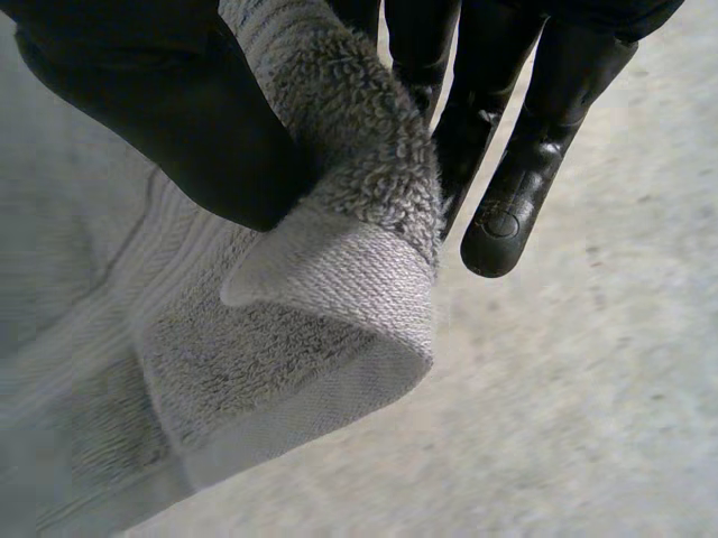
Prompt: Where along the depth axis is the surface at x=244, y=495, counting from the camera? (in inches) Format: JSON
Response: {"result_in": 22.1}

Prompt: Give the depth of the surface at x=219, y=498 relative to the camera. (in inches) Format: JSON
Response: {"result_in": 21.9}

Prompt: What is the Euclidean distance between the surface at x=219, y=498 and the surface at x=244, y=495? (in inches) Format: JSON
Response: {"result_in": 1.2}

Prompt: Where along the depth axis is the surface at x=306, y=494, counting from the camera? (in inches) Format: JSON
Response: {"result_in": 22.6}

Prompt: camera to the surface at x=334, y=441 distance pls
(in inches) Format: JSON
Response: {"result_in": 22.8}

